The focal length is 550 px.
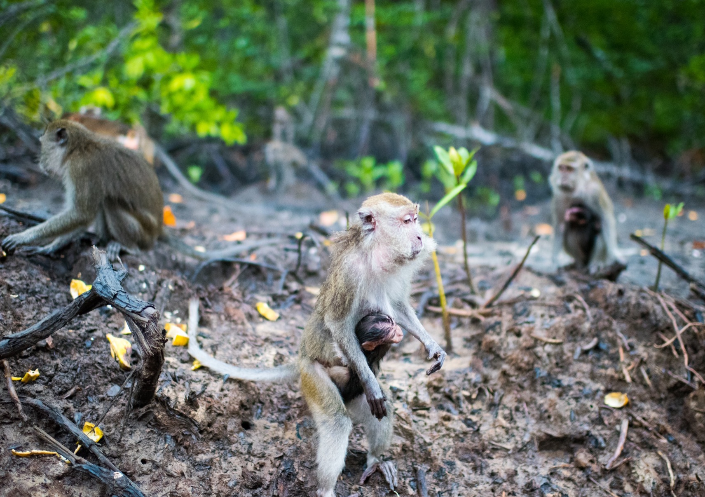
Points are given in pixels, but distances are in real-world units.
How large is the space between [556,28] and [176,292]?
868 cm

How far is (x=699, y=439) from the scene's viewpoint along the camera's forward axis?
162 inches

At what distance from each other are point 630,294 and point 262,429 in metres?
3.30

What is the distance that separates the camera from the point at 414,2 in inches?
471

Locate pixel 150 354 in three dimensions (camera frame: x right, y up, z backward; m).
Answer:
(-1.06, -0.56, -2.91)

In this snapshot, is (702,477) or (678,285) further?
(678,285)

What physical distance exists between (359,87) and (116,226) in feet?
25.2

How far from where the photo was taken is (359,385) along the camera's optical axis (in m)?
3.48

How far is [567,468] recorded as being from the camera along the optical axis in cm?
390

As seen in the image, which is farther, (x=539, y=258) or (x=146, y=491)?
(x=539, y=258)

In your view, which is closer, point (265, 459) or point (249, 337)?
point (265, 459)

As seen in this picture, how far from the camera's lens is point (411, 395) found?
415 centimetres

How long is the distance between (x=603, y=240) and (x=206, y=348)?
4.60 meters

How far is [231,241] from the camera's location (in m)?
6.03

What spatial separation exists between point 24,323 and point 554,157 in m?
9.12

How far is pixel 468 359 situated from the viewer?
4.64m

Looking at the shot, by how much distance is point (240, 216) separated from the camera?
7.86 meters

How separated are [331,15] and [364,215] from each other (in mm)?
9324

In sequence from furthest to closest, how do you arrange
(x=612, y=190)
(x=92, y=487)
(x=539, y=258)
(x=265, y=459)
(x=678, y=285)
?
1. (x=612, y=190)
2. (x=539, y=258)
3. (x=678, y=285)
4. (x=265, y=459)
5. (x=92, y=487)

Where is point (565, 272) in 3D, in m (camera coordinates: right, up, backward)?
(2.21, -0.25, -5.69)

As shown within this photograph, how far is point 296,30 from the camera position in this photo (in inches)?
508

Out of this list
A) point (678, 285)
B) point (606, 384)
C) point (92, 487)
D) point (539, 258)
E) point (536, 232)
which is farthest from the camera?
point (536, 232)

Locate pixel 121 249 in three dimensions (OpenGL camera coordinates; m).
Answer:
(-1.91, -0.01, -4.54)
